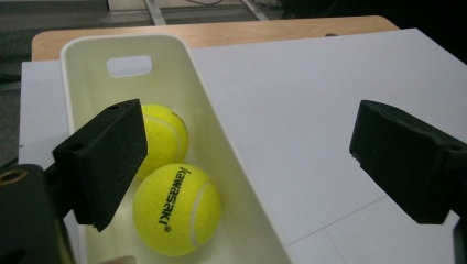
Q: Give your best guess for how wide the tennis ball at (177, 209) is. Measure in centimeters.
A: The tennis ball at (177, 209): about 6.1 centimeters.
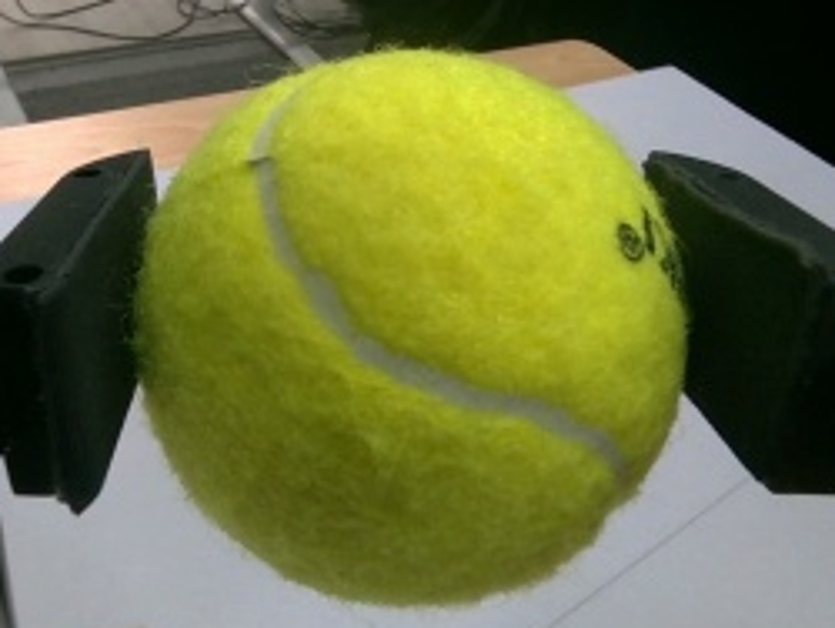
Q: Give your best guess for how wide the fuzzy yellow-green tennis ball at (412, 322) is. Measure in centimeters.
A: The fuzzy yellow-green tennis ball at (412, 322): about 5.5 centimeters.
